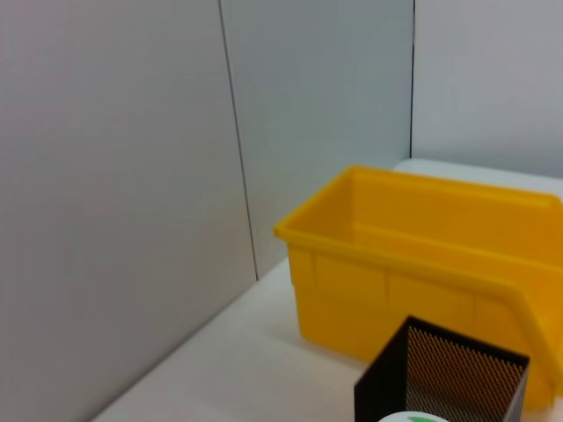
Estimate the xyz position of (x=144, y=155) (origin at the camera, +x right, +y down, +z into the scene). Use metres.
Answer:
(-0.102, -0.046, 0.420)

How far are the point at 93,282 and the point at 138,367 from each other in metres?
0.099

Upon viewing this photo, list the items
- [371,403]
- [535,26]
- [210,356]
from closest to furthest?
[371,403] → [210,356] → [535,26]

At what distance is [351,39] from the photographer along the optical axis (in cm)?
64.6

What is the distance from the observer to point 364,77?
0.692 metres

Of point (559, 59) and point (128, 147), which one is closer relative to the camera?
point (128, 147)

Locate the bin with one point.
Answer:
(422, 255)

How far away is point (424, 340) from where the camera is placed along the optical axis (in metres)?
0.331

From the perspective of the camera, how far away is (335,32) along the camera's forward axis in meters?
0.612

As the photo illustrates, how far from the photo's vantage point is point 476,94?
79.9cm

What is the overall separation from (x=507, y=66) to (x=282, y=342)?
537mm

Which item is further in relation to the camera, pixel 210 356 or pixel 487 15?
pixel 487 15

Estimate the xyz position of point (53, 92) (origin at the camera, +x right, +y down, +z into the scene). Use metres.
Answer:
(-0.144, -0.079, 0.351)

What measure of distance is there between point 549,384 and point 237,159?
12.28 inches

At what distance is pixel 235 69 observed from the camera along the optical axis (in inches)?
19.04

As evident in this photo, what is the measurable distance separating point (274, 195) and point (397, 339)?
0.277 metres

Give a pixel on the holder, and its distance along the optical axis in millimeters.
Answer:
(449,378), 332 millimeters

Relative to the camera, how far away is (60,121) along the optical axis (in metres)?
0.359

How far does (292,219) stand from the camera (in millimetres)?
433
